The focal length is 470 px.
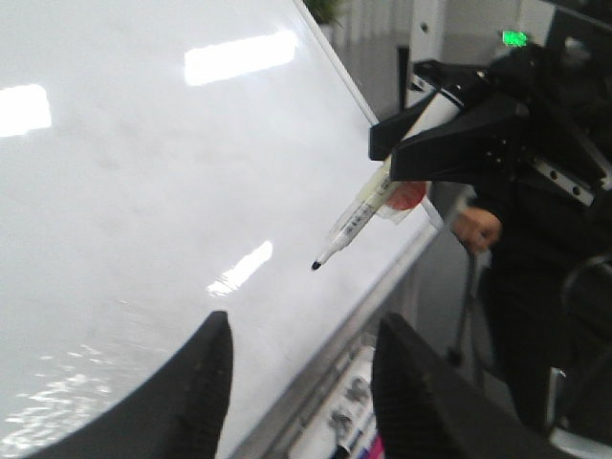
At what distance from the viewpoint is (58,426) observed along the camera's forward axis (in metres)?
0.27

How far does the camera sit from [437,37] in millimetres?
727

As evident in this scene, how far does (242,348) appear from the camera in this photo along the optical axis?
376 millimetres

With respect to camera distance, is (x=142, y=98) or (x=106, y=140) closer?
(x=106, y=140)

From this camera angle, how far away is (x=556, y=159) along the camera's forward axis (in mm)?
255

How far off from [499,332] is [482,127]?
0.98m

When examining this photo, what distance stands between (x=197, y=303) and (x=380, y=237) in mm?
267

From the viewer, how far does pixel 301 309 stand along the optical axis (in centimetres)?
43.5

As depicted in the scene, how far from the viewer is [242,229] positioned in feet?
1.39

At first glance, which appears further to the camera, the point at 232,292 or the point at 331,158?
the point at 331,158

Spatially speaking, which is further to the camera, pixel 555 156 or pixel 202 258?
pixel 202 258

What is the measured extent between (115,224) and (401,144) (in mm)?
214

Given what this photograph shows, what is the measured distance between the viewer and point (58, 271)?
304mm

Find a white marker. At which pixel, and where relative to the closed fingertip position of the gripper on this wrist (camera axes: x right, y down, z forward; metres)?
[359,215], offset (0.032, -0.030, 0.165)

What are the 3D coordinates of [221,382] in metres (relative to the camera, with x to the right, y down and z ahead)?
(-0.017, 0.034, 0.094)

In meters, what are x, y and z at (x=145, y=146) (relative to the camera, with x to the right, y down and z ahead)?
(-0.131, -0.052, 0.386)

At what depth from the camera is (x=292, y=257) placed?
17.82 inches
